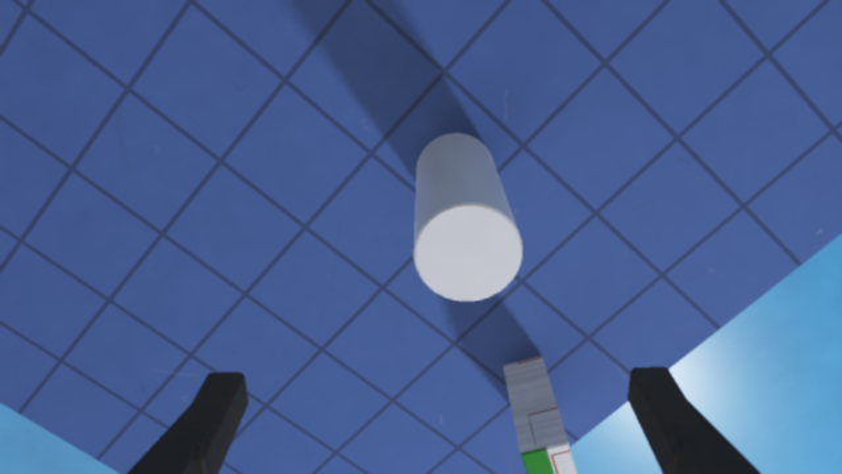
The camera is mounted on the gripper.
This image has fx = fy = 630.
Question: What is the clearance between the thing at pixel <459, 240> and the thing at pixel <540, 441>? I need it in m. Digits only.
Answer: 0.090

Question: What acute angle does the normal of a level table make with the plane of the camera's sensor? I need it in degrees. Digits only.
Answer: 66

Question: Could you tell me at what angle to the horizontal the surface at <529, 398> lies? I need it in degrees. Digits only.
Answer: 90

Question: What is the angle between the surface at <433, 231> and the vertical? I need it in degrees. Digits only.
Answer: 89

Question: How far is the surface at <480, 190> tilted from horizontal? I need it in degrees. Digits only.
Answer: 90

